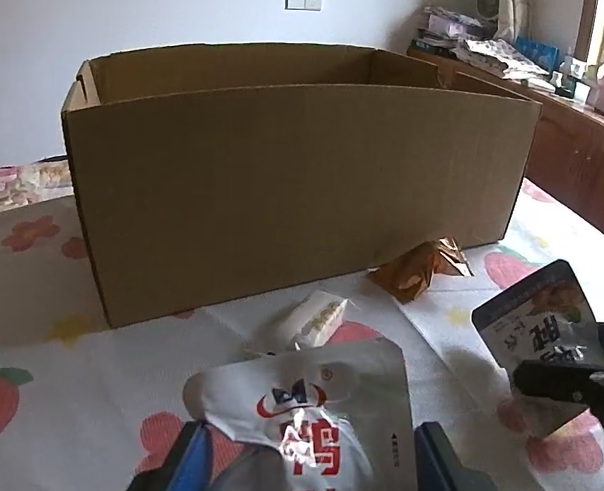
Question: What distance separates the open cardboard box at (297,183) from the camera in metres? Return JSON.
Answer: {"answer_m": 0.226}

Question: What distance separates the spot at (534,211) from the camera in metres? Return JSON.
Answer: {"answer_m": 0.408}

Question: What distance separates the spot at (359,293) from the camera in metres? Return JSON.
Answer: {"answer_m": 0.266}

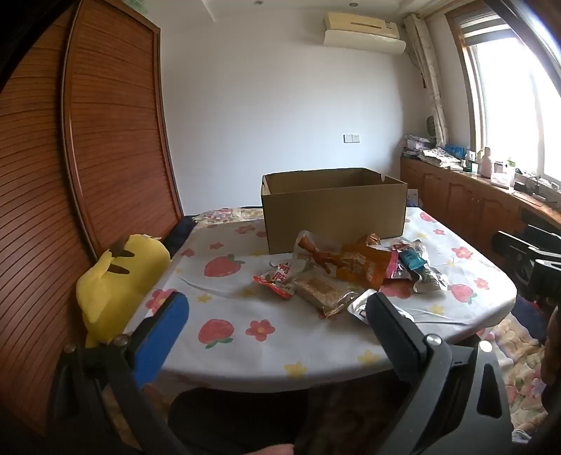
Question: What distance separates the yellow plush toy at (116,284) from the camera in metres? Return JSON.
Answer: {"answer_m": 0.478}

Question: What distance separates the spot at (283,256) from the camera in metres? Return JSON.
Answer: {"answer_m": 0.422}

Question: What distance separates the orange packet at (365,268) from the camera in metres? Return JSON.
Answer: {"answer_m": 0.298}

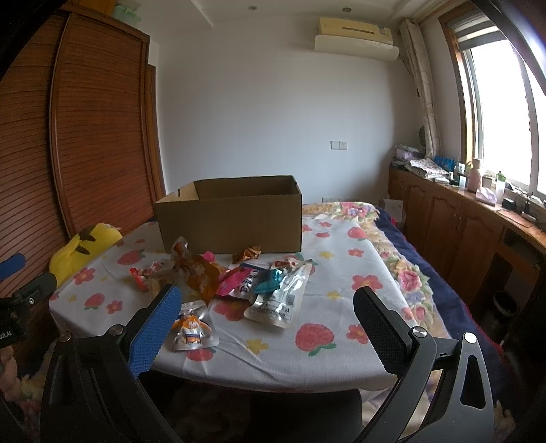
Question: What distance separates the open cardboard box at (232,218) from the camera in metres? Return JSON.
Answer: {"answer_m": 0.405}

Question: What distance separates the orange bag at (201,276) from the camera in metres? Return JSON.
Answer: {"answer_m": 0.302}

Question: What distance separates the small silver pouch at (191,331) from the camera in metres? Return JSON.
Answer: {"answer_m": 0.233}

